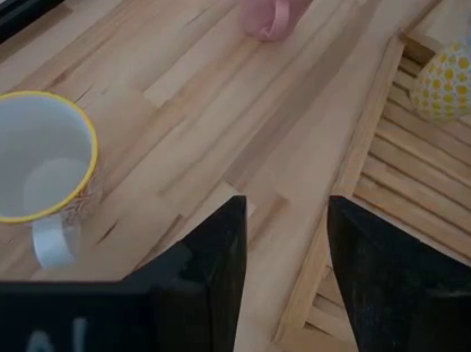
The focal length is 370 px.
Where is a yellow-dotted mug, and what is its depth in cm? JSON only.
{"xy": [452, 93], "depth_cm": 38.5}
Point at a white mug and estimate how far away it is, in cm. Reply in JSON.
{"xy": [20, 167], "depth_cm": 30.2}
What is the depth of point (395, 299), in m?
0.066
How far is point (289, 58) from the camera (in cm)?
43.5
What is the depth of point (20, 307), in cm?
3.5
